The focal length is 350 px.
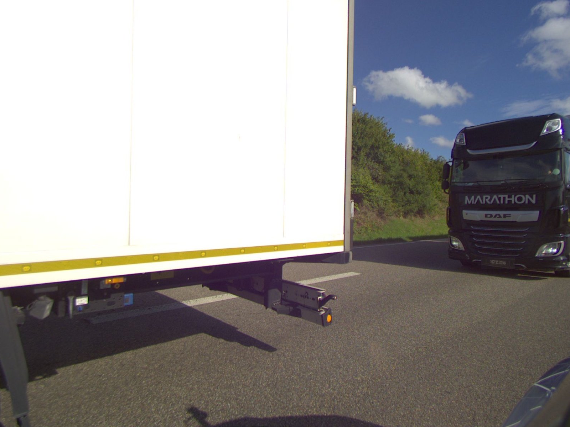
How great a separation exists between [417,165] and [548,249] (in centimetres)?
3163

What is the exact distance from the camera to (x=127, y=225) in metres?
1.94

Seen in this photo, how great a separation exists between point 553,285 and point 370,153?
88.7ft

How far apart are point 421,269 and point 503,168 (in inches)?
143

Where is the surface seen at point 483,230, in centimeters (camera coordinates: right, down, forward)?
(486, 39, 905)

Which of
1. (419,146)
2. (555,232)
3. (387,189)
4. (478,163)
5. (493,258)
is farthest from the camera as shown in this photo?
(419,146)

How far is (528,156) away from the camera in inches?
400

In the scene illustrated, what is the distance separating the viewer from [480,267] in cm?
977

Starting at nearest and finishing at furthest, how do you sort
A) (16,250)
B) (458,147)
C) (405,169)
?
(16,250), (458,147), (405,169)

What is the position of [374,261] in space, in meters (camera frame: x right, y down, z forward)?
(2.59, 1.34, 10.50)

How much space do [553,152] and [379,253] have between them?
17.9ft

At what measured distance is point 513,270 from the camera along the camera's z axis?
9.36 meters

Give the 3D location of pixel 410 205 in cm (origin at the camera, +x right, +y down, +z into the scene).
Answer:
(1033, -63, 3009)

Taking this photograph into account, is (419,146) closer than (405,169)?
No

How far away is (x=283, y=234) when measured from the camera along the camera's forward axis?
9.14ft

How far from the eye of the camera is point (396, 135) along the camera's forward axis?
33.8 m

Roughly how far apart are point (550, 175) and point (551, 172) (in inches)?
30.0

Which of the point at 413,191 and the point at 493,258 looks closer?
the point at 493,258

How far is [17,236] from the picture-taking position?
158 centimetres

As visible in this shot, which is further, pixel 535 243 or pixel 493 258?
pixel 493 258

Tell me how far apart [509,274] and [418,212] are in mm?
25154

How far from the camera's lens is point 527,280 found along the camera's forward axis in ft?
26.5

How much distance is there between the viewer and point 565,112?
32.0 ft
